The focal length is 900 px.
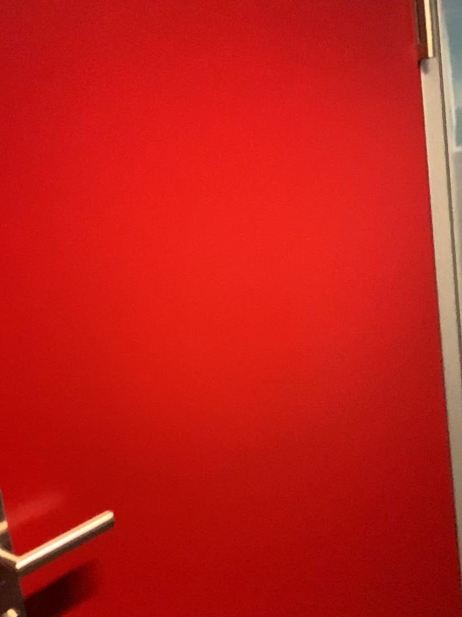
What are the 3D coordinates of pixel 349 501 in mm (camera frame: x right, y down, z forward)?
(181, 292, 1361)

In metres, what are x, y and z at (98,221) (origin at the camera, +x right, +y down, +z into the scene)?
(-0.15, -0.10, 1.01)

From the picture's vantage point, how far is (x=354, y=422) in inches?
53.6

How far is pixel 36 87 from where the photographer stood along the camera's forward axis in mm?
945

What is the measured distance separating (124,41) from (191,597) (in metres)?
0.68

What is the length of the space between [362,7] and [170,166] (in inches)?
17.6

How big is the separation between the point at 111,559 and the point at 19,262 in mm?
367

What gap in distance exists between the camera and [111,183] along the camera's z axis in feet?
3.35

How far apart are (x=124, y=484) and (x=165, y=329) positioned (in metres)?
0.19

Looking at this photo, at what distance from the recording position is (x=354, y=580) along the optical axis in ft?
4.52

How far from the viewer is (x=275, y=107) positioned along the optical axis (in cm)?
121

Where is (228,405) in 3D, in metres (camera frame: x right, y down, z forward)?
(0.00, 0.13, 1.17)

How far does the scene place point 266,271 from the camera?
47.5 inches

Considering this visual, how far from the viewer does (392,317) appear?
1.43 metres

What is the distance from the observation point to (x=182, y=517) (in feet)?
3.65

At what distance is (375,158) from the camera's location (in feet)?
4.51
